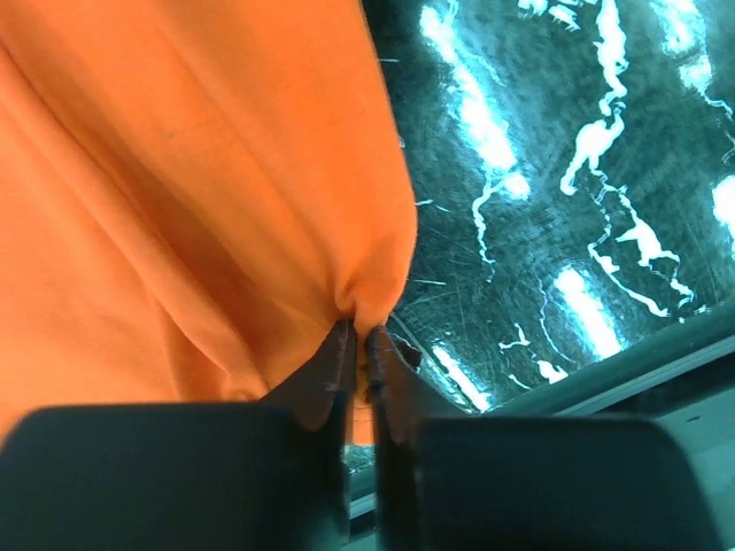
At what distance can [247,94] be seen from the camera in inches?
4.34

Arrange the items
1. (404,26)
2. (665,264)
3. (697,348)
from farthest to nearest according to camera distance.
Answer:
(697,348)
(665,264)
(404,26)

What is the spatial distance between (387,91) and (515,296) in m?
0.08

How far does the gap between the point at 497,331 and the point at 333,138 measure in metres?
0.09

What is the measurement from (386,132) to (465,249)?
0.147 feet

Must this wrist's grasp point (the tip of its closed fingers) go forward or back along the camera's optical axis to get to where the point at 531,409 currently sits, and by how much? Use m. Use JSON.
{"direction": "forward", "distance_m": 0.030}

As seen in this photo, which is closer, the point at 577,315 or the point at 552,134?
the point at 552,134

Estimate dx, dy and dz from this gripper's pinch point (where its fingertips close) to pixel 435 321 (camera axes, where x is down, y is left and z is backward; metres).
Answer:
(-0.005, -0.025, -0.004)

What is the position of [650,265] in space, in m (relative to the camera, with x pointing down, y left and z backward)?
(-0.005, -0.091, -0.143)

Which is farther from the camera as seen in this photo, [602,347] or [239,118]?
[602,347]

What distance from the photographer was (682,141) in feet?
0.40

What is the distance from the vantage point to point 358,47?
0.10 m

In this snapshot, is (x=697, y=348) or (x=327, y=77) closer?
(x=327, y=77)

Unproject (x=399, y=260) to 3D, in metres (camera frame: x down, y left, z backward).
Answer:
(-0.006, -0.009, -0.130)

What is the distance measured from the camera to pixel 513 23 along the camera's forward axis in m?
0.11

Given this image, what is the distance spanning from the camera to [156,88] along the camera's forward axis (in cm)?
11.1

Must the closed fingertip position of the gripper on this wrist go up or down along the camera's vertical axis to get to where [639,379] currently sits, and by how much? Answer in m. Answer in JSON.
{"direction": "down", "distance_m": 0.020}

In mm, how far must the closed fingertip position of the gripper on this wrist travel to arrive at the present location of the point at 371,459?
70

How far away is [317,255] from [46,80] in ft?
0.27

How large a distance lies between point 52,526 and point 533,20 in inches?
4.93

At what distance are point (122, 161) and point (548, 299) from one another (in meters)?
0.14

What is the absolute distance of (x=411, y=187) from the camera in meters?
0.12

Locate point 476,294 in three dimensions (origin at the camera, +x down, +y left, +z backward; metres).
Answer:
(0.005, -0.035, -0.147)

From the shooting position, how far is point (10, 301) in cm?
14.0

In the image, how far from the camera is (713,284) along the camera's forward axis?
5.79 inches

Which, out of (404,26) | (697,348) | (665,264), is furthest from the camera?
(697,348)

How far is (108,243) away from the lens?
0.13m
